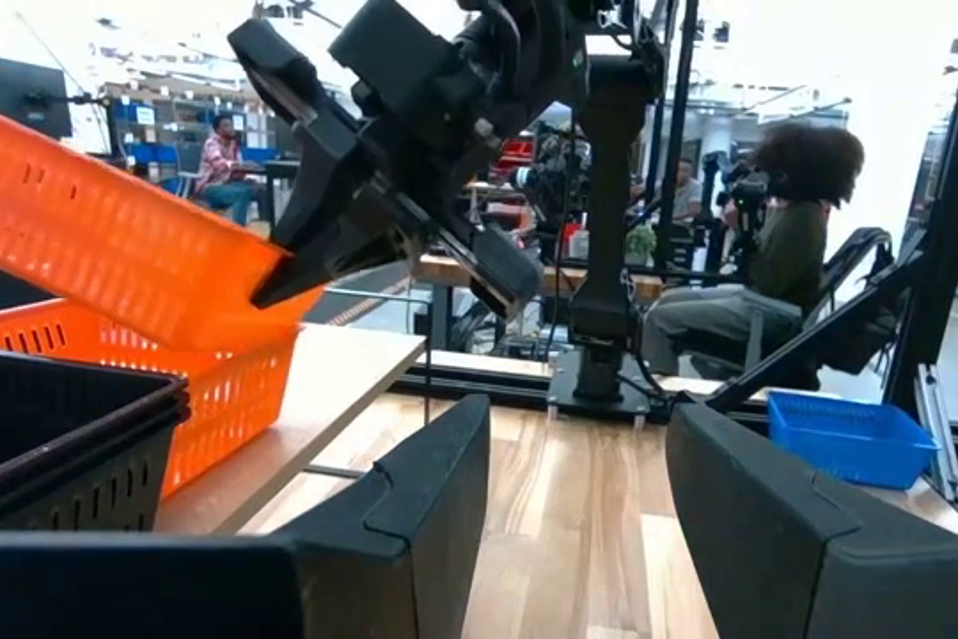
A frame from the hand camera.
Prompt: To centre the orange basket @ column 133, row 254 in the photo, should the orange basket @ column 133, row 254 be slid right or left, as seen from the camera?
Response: right

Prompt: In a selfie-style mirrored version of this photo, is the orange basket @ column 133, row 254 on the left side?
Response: no

